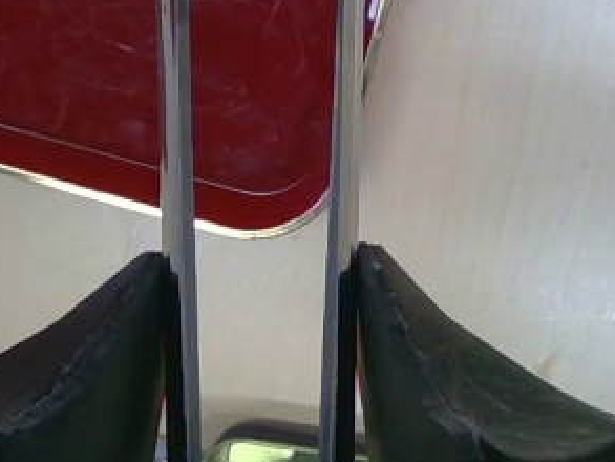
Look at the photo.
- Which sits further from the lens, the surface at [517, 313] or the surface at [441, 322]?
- the surface at [517, 313]
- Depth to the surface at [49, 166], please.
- ~10.1 inches
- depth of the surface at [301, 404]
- ~11.3 inches
